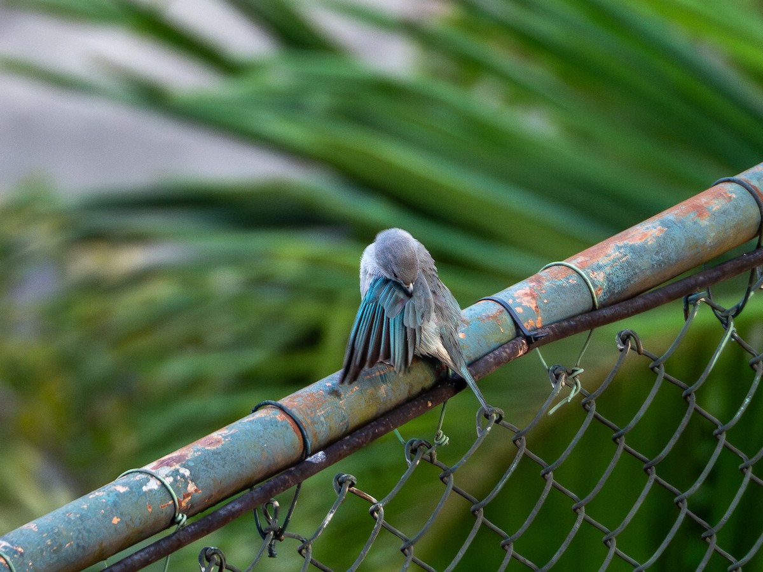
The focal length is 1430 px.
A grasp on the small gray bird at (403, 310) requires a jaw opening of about 5.9cm.
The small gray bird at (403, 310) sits 79.3cm from the camera.
